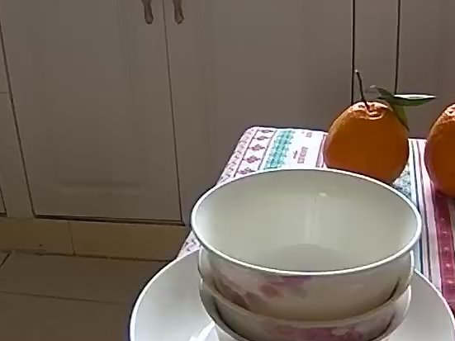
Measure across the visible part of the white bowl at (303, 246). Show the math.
Actual size ≈ 10.4 cm
Edges: (201, 244), (414, 244)
Size in pixels = 414 − 201 = 213 px
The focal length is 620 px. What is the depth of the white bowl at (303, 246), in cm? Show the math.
Depth = focal length × actual size / size in pixels = 620 × 10.4 / 213 = 30.3 cm
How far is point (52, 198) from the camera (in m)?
1.461
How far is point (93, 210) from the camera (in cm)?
145.2
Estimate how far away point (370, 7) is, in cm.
109.6
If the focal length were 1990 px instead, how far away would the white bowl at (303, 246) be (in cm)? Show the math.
Depth = focal length × actual size / size in pixels = 1990 × 10.4 / 213 = 97.2 cm
